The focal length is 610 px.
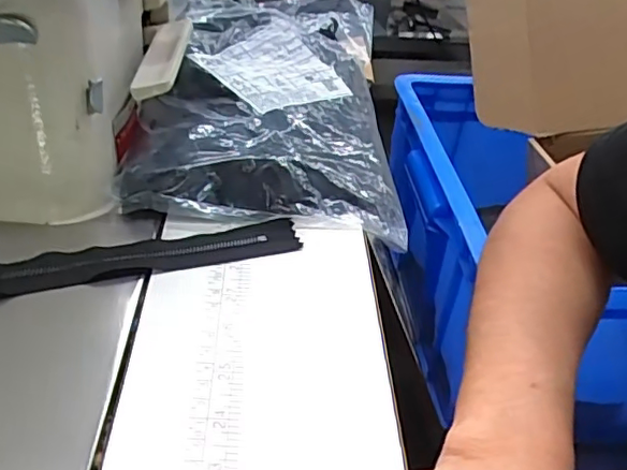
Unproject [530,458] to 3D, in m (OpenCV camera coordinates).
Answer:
(0.083, 0.085, 0.240)

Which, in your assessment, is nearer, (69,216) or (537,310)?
(537,310)

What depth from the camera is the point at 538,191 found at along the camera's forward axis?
376 mm

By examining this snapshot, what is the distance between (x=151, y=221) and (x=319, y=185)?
104mm

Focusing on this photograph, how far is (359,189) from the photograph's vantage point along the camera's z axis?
396mm

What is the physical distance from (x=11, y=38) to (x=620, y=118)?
2.981 ft

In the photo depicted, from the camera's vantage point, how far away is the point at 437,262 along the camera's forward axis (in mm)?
565

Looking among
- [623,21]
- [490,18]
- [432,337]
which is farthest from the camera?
[623,21]

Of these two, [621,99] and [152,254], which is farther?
[621,99]

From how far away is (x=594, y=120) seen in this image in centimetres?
94.7

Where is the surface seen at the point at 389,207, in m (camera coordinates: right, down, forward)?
(0.048, -0.018, 0.399)

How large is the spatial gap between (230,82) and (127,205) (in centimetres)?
11.9

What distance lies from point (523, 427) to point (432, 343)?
0.347 meters

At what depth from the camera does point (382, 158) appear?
1.378 feet

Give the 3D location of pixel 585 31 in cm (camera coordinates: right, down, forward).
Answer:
(36.3, -27.2, 84.6)

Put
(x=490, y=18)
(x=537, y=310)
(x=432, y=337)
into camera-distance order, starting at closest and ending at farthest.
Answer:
(x=537, y=310)
(x=432, y=337)
(x=490, y=18)

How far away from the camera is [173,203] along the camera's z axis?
1.163ft

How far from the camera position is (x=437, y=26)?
9.076ft

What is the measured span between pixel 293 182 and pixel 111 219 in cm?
11.1

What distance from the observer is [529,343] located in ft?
0.939

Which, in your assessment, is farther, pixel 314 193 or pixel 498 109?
pixel 498 109

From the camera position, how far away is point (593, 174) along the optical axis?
1.091 ft

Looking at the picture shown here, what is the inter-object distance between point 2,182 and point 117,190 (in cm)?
6.2
